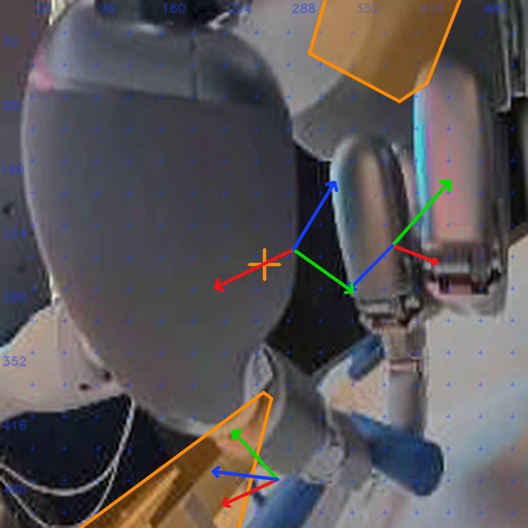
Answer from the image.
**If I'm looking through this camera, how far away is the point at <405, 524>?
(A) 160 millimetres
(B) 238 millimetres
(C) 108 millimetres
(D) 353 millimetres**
(C)

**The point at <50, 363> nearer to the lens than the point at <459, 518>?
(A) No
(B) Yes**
(A)

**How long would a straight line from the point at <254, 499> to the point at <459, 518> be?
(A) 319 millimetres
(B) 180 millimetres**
(B)

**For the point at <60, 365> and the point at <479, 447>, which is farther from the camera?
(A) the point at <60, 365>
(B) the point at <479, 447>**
(A)

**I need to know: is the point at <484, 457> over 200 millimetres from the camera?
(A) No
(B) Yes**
(A)

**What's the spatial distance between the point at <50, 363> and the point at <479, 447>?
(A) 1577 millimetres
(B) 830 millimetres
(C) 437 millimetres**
(C)

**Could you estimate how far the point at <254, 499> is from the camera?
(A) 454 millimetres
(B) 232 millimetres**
(B)

